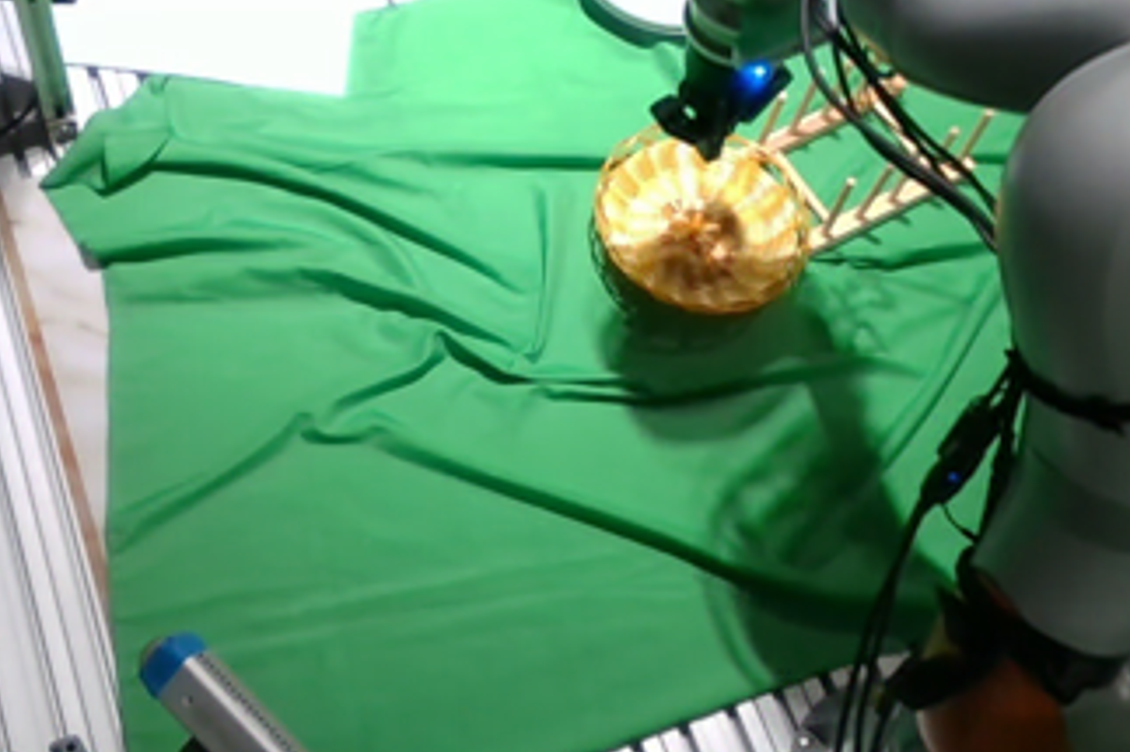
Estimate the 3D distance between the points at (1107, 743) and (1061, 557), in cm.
12.6
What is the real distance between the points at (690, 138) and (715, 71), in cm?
9.6
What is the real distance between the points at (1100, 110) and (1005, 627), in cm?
33.0
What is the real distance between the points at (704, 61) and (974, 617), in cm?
49.7
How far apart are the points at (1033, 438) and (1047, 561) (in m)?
0.07
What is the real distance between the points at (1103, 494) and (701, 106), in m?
0.54
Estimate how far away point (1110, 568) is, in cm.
89.0
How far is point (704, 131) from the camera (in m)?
1.34
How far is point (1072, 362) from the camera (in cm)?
81.5
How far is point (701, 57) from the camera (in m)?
1.25
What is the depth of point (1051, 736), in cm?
93.8
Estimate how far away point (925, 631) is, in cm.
100.2
